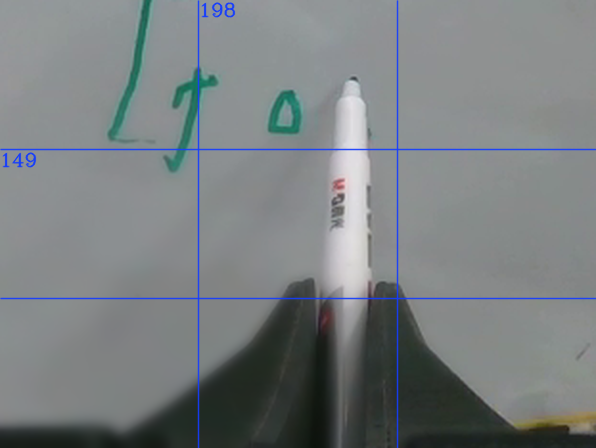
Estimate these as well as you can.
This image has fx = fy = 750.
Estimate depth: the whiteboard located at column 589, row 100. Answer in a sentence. The depth at the whiteboard located at column 589, row 100 is 0.23 m.
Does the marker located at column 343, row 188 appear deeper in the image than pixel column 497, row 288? No
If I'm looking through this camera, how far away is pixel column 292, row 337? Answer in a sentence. The photo places pixel column 292, row 337 at a depth of 0.11 m.
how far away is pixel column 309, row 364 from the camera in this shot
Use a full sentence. The distance from the camera to pixel column 309, row 364 comes out to 0.10 m.
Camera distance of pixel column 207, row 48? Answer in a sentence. From the look of it, pixel column 207, row 48 is 0.19 m from the camera.
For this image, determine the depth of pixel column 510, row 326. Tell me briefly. The depth of pixel column 510, row 326 is 0.30 m.
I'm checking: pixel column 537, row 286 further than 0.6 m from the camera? No
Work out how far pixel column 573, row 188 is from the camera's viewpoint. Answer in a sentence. From the lens, pixel column 573, row 188 is about 0.26 m away.
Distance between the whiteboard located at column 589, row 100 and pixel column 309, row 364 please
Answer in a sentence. The actual distance between the whiteboard located at column 589, row 100 and pixel column 309, row 364 is close to 0.17 m.
